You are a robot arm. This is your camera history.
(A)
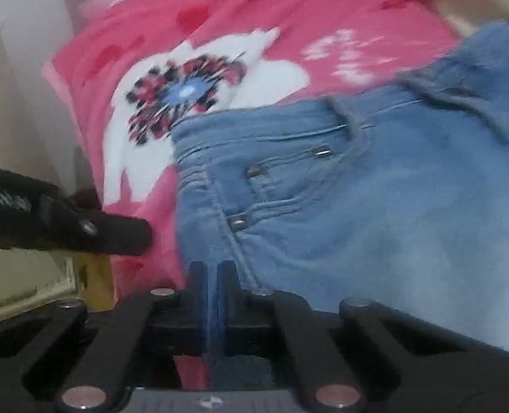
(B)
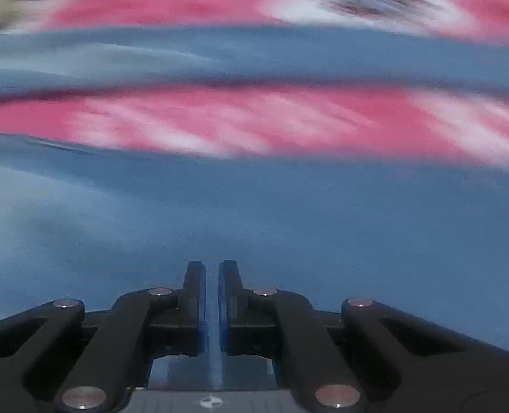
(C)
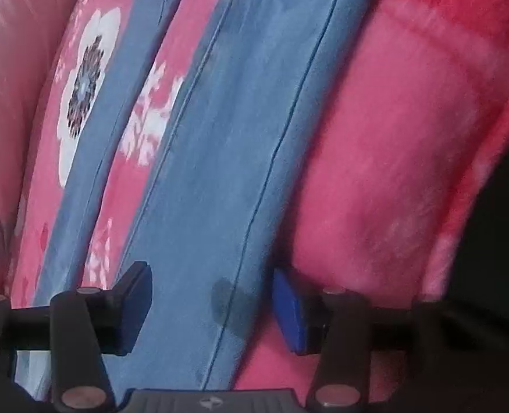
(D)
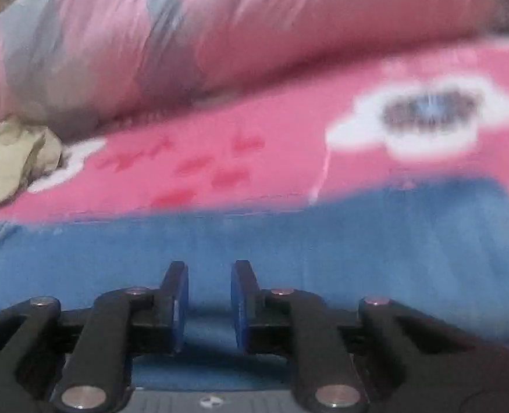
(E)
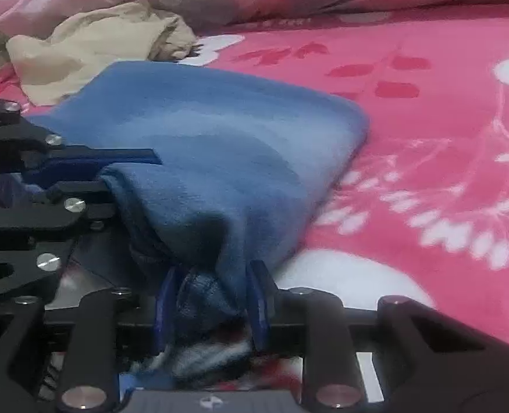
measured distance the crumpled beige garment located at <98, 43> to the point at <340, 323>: 62cm
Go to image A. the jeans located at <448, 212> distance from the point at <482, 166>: 4cm
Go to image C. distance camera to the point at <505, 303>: 10cm
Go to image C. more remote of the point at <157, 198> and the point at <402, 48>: The point at <157, 198>
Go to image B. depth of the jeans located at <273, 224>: 23cm
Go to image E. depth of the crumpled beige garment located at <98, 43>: 59cm
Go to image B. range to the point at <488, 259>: 20cm
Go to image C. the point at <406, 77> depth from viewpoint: 12cm
